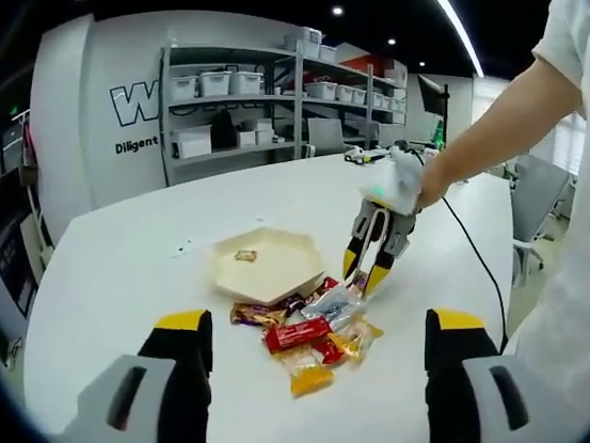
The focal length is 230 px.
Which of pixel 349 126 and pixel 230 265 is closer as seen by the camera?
pixel 230 265

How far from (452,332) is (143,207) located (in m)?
0.92

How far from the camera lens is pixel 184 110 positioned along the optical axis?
2176 millimetres

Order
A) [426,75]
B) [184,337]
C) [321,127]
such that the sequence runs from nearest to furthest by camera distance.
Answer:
[184,337], [321,127], [426,75]

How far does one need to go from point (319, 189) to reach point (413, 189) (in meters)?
0.59

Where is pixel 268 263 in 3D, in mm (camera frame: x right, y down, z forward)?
(-52, 80, 429)

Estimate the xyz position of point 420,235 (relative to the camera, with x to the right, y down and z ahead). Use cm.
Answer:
(31.6, 3.7, 50.5)

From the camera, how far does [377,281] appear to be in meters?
0.31

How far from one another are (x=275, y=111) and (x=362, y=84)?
187.7 centimetres

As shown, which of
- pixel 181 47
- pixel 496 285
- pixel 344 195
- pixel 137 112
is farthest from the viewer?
pixel 137 112

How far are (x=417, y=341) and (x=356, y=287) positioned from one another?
130 mm

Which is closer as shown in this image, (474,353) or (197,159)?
(474,353)

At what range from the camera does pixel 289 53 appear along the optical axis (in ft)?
6.97

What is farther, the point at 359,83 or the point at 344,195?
the point at 359,83

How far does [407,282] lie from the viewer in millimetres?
364

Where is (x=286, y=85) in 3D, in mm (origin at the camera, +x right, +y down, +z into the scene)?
(-157, -1878, 2739)

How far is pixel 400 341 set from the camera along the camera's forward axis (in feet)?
0.84

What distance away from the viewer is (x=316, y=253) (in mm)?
416

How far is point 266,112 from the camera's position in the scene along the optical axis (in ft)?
9.23

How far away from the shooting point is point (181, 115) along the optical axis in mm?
2187

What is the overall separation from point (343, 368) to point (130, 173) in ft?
8.95

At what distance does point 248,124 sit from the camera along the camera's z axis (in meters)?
2.57

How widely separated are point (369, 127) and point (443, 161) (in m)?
3.63
